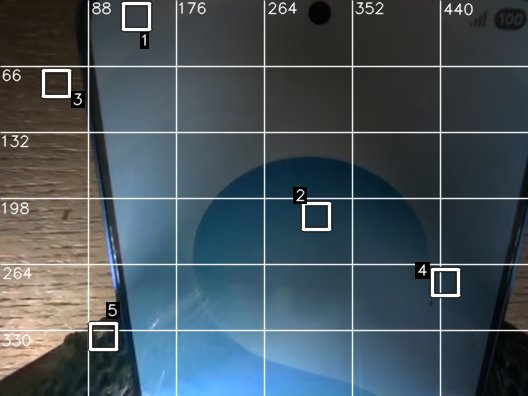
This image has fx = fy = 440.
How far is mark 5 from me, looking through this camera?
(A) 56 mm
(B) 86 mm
(B) 86 mm
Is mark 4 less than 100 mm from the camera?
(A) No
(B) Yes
(B) Yes
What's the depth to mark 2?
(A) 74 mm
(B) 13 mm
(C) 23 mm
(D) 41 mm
(A) 74 mm
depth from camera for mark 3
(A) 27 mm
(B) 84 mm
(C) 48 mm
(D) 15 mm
(B) 84 mm
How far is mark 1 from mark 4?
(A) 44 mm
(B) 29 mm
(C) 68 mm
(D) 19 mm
(C) 68 mm
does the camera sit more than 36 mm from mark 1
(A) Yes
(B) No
(A) Yes
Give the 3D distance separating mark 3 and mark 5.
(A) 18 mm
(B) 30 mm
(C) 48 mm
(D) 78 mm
(C) 48 mm
